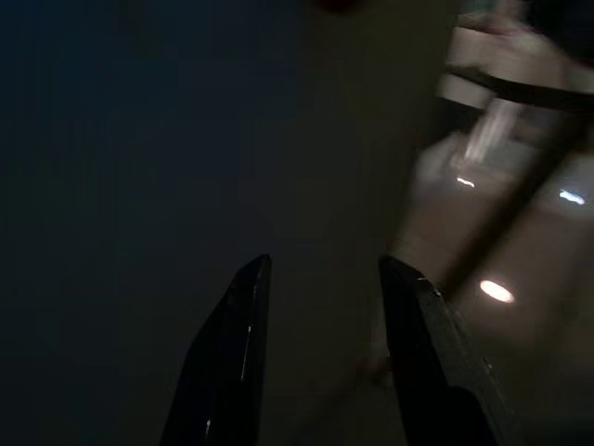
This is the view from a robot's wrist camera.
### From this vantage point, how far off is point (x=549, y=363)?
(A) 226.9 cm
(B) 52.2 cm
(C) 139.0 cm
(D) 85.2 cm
(D) 85.2 cm

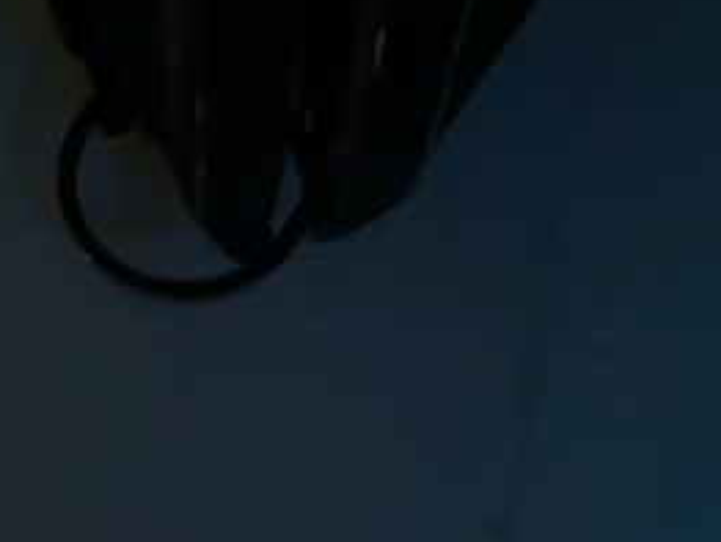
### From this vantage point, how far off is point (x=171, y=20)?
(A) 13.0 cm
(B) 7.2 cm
(B) 7.2 cm

